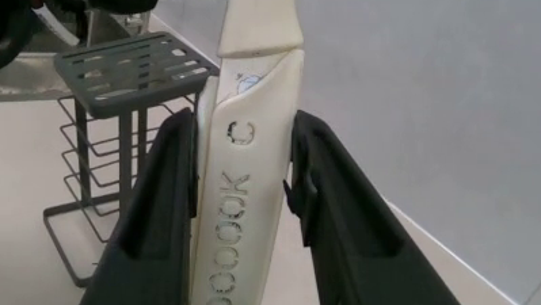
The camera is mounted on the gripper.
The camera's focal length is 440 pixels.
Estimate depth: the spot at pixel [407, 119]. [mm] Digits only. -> 679
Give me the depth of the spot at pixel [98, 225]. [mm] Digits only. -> 465
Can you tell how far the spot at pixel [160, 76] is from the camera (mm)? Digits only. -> 370
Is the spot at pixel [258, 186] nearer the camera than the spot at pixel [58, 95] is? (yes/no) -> yes
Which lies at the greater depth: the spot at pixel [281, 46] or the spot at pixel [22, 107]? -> spot at pixel [22, 107]
